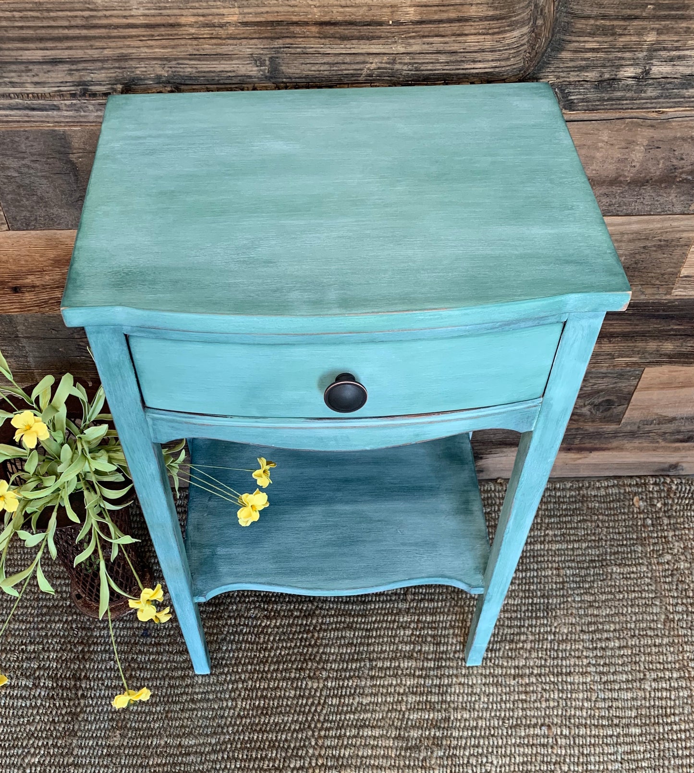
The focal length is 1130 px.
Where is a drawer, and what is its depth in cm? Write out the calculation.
Location: (364, 359)
Endpoints: (138, 378), (549, 365)
Apparent span = √((549 − 138)² + (378 − 365)²) = 411 px
Actual span ≈ 37.4 cm
Distance from the camera = focal length × actual span ÷ apparent span = 1130 × 37.4 ÷ 411 = 102.8 cm
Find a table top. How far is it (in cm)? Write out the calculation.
Location: (337, 211)
Endpoints: (82, 215), (596, 203)
Apparent span = √((596 − 82)² + (215 − 203)²) = 514 px
Actual span ≈ 47.6 cm
Distance from the camera = focal length × actual span ÷ apparent span = 1130 × 47.6 ÷ 514 = 104.6 cm
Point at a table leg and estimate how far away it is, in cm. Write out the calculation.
Location: (533, 474)
Endpoints: (468, 662), (592, 313)
Apparent span = √((592 − 468)² + (662 − 313)²) = 370 px
Actual span ≈ 38.0 cm
Distance from the camera = focal length × actual span ÷ apparent span = 1130 × 38.0 ÷ 370 = 116.1 cm
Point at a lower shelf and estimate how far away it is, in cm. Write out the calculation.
Location: (341, 520)
Endpoints: (188, 527), (482, 513)
Apparent span = √((482 − 188)² + (527 − 513)²) = 294 px
Actual span ≈ 36.5 cm
Distance from the camera = focal length × actual span ÷ apparent span = 1130 × 36.5 ÷ 294 = 140.3 cm
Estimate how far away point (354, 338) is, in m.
0.98
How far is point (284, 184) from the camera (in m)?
1.07
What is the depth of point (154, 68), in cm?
120.5
